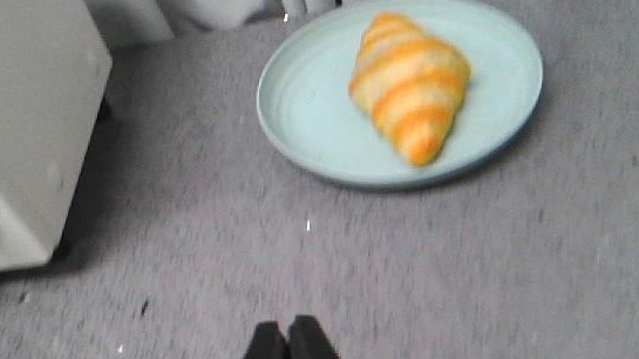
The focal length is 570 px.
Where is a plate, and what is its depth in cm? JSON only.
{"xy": [310, 117], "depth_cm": 43.4}
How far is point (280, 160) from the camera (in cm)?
41.9
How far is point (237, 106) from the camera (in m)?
0.470
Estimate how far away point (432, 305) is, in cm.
32.0
